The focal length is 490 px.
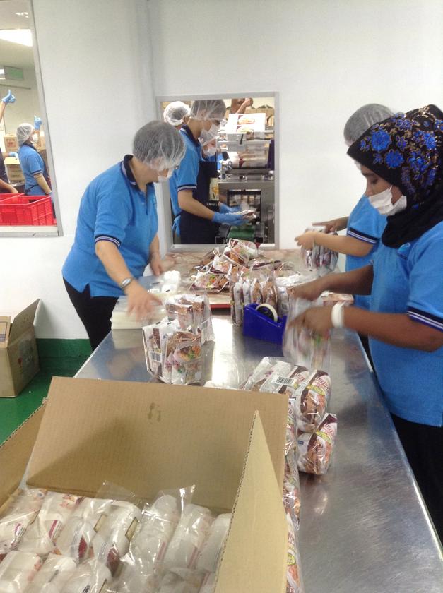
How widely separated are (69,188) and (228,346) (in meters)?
2.04

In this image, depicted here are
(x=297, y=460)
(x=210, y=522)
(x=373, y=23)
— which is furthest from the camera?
(x=373, y=23)

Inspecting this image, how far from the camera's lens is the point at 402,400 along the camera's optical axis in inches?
54.8

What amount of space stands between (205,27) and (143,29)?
1.27 feet

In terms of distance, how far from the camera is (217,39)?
3084 mm

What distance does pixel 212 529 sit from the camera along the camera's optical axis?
0.84 m

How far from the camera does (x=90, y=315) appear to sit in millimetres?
2455

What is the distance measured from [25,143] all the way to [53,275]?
103cm

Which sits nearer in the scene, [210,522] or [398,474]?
[210,522]

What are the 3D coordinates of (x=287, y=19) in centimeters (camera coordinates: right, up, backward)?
(41, 171, -301)

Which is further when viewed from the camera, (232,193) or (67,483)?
(232,193)

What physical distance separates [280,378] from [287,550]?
1.61 feet

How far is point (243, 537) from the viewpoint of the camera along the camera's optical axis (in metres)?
0.60

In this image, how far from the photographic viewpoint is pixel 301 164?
3.29 meters

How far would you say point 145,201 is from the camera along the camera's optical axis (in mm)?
2363

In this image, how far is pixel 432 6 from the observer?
292cm

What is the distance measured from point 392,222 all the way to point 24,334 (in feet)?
9.33

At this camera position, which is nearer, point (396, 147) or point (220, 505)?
point (220, 505)

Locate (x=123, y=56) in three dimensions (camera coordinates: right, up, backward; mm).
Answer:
(-620, 1518, -3080)

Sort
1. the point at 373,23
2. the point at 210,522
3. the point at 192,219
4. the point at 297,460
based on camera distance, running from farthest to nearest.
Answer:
the point at 192,219, the point at 373,23, the point at 297,460, the point at 210,522

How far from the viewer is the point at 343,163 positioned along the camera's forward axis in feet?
10.6

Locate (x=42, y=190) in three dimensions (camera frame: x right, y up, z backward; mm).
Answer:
(-1370, 812, -3729)

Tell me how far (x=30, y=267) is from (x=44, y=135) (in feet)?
3.02
